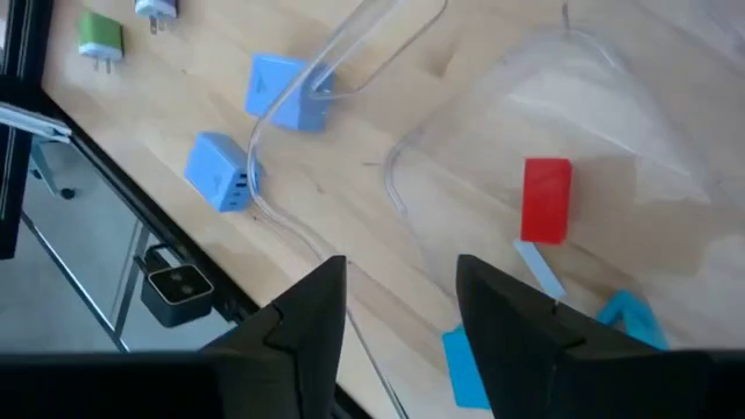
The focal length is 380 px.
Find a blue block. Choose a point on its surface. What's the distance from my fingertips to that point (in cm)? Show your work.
Where the fingertips would meet: pixel (407, 271), depth ≈ 10.9 cm
Blue block: pixel (215, 174), depth ≈ 30.8 cm
Forward = object depth − fingertip depth = 30.8 − 10.9 = 19.9 cm
Right of the fingertips ≈ -13.7 cm
Down from the fingertips ≈ -4.6 cm
Total distance = √(forward² + right² + down²) = √(19.9² + (-13.7)² + (-4.6)²) = 24.6 cm
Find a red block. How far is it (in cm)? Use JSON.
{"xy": [547, 182], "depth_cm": 16.4}
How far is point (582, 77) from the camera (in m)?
0.196
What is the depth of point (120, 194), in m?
0.442
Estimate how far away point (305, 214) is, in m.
0.300
